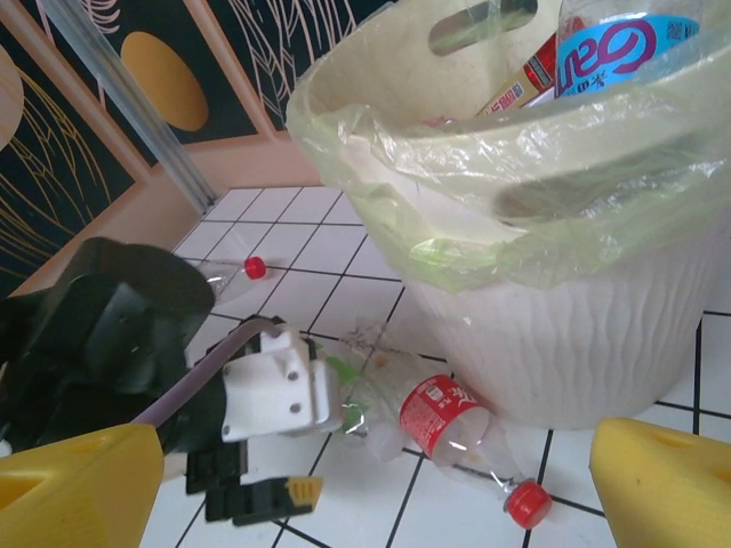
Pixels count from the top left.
Which way do you shift the gripper sideways to widen the gap between it and the bottle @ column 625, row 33?
=> left
is the bin @ column 554, row 233 on the left of the claw? Write 1 for yes and 0 for no.
=> 0
On the screen, to get to the bin @ column 554, row 233, which vertical direction does the bottle need to take?
=> down
Along the gripper's pointing axis, does a displacement of 20 centimeters leave the fingertips short of the plane level with the bin @ column 554, row 233? Write 1 for yes and 0 for no.
=> 0
